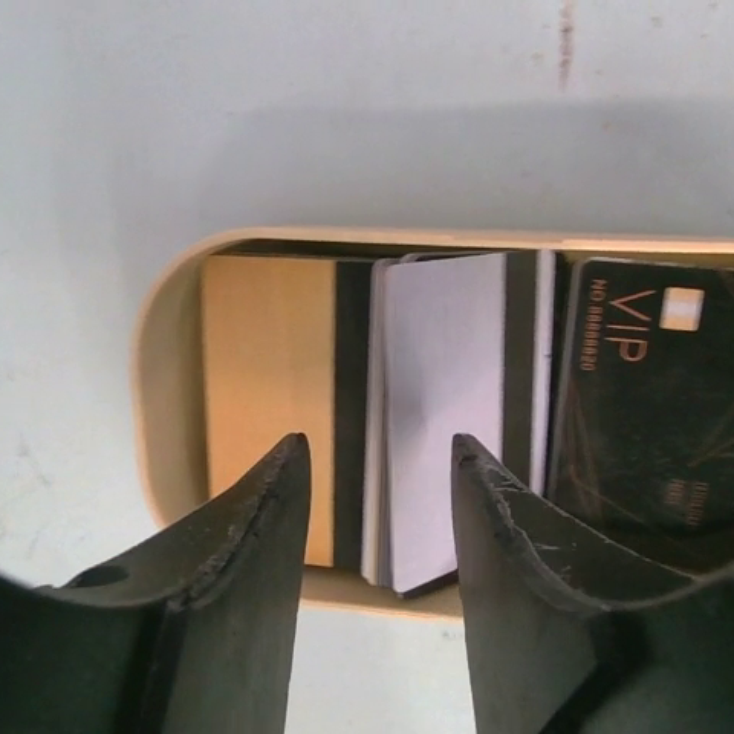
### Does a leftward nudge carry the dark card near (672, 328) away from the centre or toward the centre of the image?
toward the centre

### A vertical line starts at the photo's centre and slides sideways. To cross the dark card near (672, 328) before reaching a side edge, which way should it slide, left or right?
right

